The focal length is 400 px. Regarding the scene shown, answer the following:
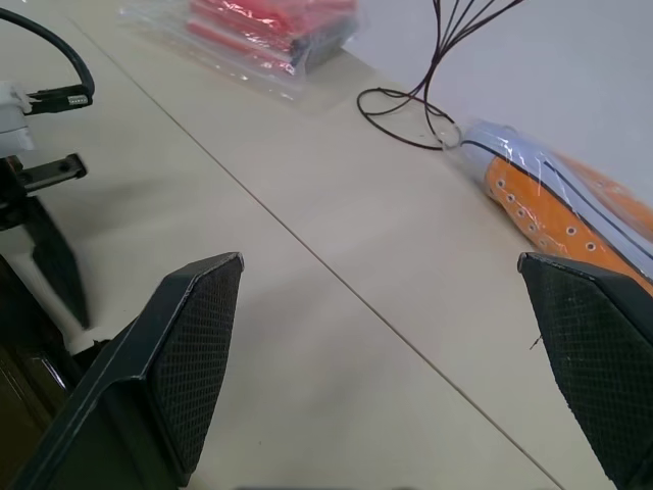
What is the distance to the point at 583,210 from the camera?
1.180ft

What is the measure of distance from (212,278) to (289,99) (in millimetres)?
471

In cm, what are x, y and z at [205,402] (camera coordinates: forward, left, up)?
(7.6, 2.2, -3.0)

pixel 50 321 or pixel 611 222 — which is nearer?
pixel 50 321

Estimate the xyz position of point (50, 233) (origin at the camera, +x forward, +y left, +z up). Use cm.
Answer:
(24.4, 16.6, 0.7)

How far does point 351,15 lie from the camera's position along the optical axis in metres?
0.584

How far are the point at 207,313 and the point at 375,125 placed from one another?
1.586 ft

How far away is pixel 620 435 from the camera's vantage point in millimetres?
66

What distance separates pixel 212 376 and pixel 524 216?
14.82 inches

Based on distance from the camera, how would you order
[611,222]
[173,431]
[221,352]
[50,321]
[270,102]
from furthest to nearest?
1. [270,102]
2. [611,222]
3. [50,321]
4. [221,352]
5. [173,431]

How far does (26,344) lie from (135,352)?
19.7 centimetres

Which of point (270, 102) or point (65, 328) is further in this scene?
point (270, 102)

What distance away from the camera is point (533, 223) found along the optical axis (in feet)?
1.242

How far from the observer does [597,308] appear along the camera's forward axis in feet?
0.236

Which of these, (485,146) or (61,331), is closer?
(61,331)

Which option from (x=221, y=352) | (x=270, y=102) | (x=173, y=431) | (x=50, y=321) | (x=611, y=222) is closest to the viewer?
(x=173, y=431)

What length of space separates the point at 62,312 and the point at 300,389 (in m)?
0.144

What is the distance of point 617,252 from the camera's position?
0.341 meters

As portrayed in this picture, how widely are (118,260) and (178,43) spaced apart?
38.8 cm

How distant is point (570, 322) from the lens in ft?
0.263

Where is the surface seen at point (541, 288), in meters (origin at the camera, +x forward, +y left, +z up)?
(0.093, -0.051, -0.010)

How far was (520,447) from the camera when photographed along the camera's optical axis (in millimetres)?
247

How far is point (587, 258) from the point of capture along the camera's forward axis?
350mm
